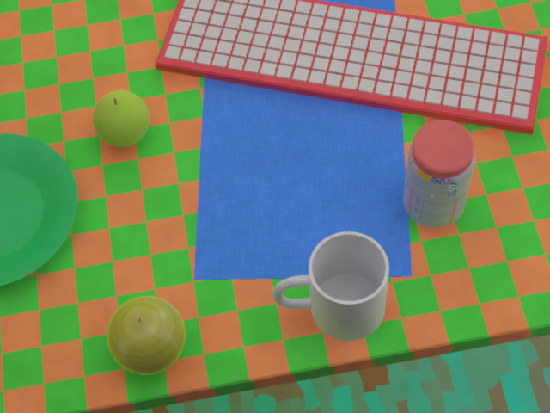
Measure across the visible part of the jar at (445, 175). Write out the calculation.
Real span ≈ 6.4 cm
Edge pixels: (407, 166), (470, 181)
Apparent span = √((470 − 407)² + (181 − 166)²) = 65 px
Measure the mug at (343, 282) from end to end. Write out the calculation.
Real span ≈ 8.8 cm
Edge pixels: (309, 261), (384, 308)
Apparent span = √((384 − 309)² + (308 − 261)²) = 89 px
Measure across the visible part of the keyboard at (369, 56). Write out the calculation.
Real span ≈ 43.2 cm
Edge pixels: (170, 24), (540, 85)
Apparent span = √((540 − 170)² + (85 − 24)²) = 375 px
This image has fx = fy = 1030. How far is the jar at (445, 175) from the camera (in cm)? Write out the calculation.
Distance = focal length × real span / apparent span = 1030 × 6.4 / 65 = 101.4 cm
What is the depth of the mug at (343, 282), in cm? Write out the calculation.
Distance = focal length × real span / apparent span = 1030 × 8.8 / 89 = 101.8 cm
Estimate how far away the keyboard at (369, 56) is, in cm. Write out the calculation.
Distance = focal length × real span / apparent span = 1030 × 43.2 / 375 = 118.7 cm
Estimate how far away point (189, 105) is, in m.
1.171
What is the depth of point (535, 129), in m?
1.131
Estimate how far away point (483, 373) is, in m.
1.689
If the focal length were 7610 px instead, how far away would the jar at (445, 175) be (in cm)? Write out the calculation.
Distance = focal length × real span / apparent span = 7610 × 6.4 / 65 = 749.3 cm
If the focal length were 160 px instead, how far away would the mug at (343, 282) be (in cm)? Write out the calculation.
Distance = focal length × real span / apparent span = 160 × 8.8 / 89 = 15.8 cm
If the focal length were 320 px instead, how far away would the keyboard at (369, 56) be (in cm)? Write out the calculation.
Distance = focal length × real span / apparent span = 320 × 43.2 / 375 = 36.9 cm
